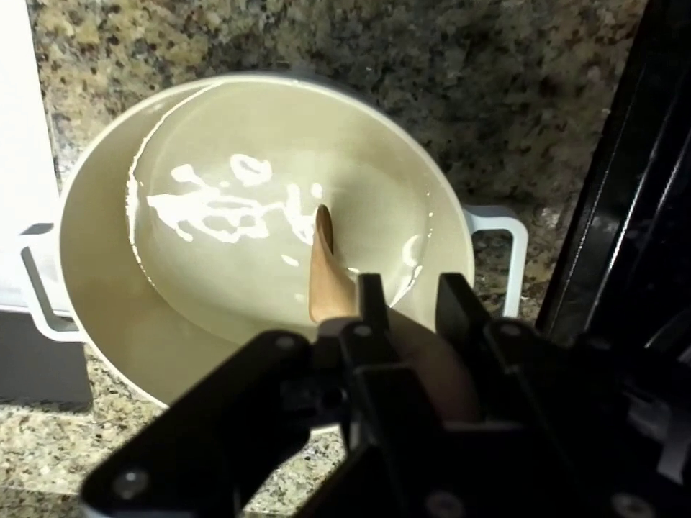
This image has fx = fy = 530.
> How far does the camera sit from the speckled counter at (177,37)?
Roughly 0.343 metres from the viewpoint.
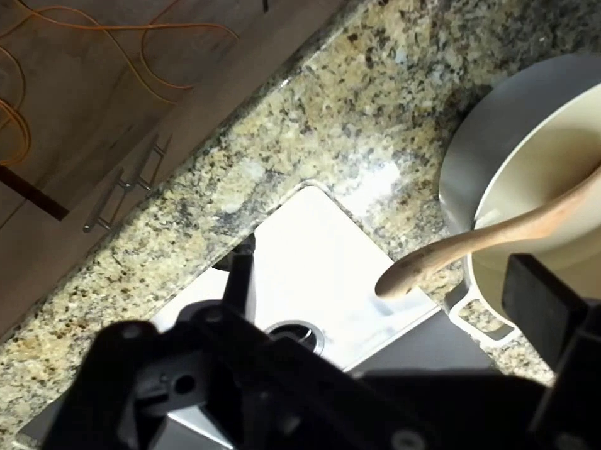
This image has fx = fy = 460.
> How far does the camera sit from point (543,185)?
Roughly 0.454 metres from the viewpoint.
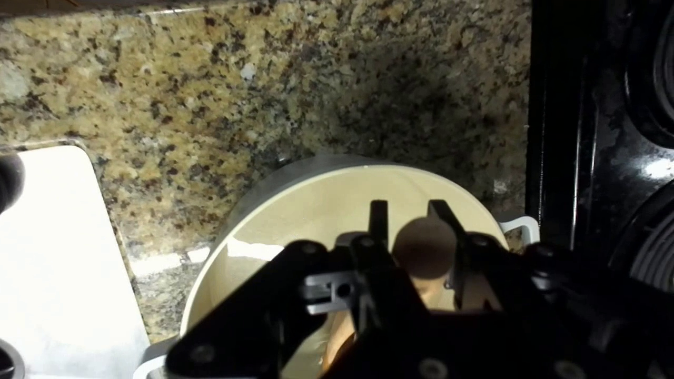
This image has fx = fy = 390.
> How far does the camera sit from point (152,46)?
Roughly 0.286 metres from the viewpoint.
